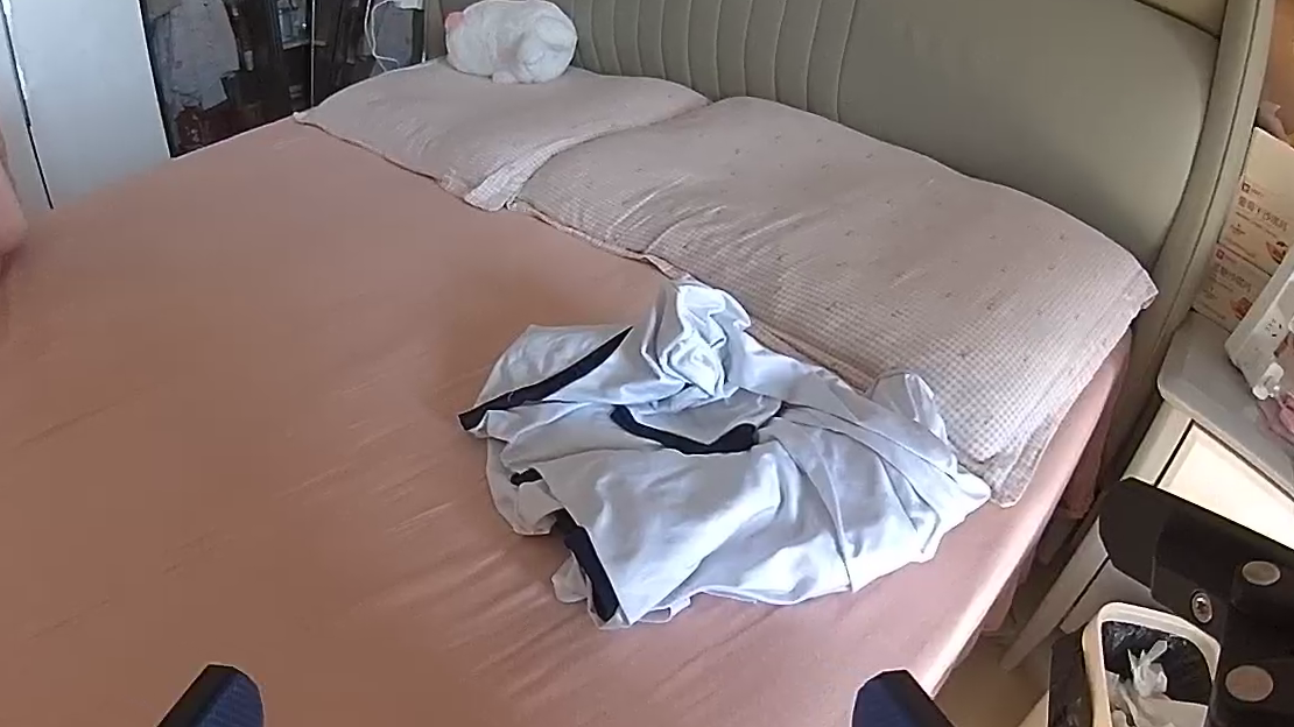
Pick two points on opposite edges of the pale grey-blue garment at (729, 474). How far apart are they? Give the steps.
Real span ~ 19.7 cm
Edges: (673, 285), (768, 602)
Span in the image = sqrt((768 - 673)**2 + (602 - 285)**2) = 331 px
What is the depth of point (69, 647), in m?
0.374
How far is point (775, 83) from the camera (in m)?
0.875
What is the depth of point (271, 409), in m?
0.546
